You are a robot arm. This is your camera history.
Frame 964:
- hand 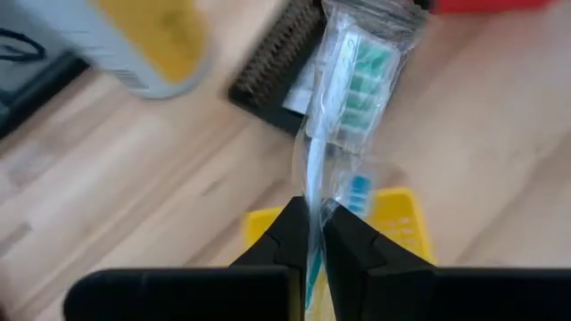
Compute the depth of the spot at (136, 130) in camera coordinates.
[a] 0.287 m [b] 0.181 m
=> [a]
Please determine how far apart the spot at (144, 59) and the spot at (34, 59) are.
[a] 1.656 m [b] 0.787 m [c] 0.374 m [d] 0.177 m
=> [d]
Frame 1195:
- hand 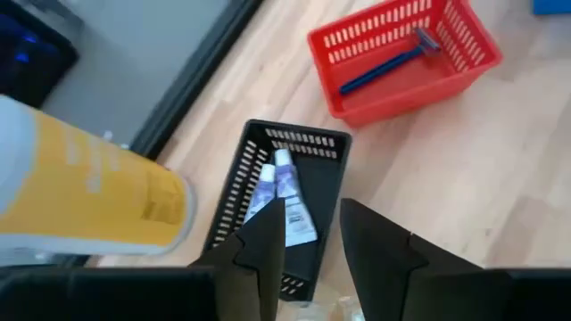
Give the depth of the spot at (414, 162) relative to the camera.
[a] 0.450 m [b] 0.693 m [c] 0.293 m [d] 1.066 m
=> [c]
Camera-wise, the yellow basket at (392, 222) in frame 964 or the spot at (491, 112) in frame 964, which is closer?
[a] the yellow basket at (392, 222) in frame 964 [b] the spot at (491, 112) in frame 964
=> [a]
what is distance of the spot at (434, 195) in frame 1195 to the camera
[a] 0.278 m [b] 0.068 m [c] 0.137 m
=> [a]
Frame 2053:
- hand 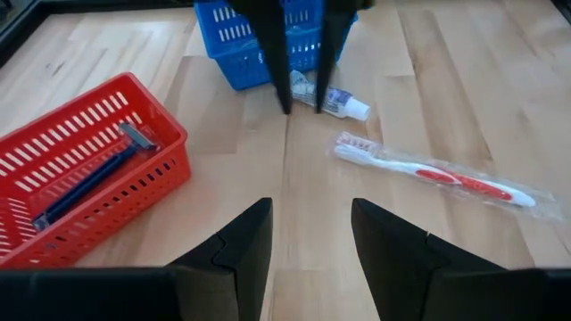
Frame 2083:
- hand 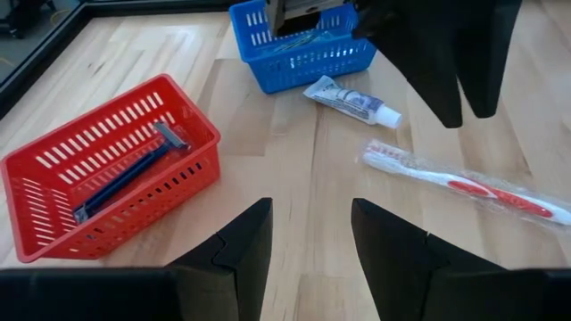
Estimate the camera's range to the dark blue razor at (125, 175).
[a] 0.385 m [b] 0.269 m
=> [b]
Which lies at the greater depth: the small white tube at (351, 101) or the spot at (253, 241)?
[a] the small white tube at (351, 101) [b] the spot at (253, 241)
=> [a]
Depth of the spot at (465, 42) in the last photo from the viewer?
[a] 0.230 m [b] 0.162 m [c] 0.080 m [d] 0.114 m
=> [b]
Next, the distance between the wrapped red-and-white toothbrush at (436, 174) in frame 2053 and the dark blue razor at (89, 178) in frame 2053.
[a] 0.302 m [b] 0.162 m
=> [a]
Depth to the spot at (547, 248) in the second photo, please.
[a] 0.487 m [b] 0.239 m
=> [b]
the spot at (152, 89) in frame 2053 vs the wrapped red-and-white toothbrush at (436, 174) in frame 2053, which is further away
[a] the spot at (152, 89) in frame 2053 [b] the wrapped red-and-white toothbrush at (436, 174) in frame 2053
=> [a]
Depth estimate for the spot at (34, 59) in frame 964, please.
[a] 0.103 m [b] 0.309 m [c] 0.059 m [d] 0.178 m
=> [b]
